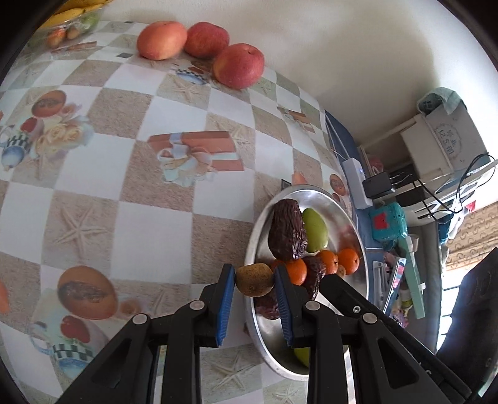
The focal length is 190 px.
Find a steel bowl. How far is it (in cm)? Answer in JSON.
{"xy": [258, 224], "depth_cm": 16.1}
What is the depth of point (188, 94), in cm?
18.8
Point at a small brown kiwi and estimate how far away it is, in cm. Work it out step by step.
Location: (254, 279)
Endpoints: (253, 263), (255, 297)
Span in pixels = sqrt((255 - 253)^2 + (297 - 263)^2) = 34 px
True span ≈ 2.3 cm
Depth = focal length * true span / span in pixels = 190 * 2.3 / 34 = 12.9 cm
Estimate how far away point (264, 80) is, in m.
0.308
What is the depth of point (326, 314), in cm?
7.1
